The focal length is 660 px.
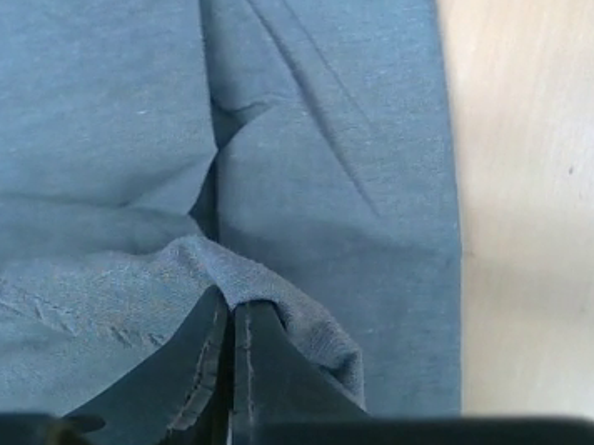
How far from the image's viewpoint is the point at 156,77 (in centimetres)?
21.3

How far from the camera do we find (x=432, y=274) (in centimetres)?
21.1

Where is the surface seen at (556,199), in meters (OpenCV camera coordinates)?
(0.080, -0.007, 0.207)

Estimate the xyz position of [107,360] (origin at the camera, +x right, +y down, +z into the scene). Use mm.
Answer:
(-57, 41, 194)

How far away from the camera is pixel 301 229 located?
211mm

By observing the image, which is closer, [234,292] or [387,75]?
[234,292]

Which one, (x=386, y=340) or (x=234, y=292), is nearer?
(x=234, y=292)

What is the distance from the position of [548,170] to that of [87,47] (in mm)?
154

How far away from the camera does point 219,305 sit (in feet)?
0.414

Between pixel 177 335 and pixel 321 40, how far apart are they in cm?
12.9

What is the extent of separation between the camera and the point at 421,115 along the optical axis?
8.15 inches

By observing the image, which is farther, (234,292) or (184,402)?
(234,292)

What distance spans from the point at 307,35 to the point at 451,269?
0.087 metres

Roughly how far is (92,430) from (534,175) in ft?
0.564

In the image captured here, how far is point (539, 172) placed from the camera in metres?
0.207

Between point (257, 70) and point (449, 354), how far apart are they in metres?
0.109

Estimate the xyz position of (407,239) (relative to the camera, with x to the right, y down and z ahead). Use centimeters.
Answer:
(3.4, 0.5, 20.9)

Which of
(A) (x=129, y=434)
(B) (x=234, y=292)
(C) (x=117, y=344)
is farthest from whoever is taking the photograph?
(C) (x=117, y=344)

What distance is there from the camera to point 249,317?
118 mm

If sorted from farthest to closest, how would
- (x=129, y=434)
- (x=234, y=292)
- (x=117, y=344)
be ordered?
(x=117, y=344), (x=234, y=292), (x=129, y=434)

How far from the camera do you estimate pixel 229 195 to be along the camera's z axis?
0.213m

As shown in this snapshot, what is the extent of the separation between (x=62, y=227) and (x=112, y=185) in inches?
0.98

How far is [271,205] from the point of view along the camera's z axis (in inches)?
8.31
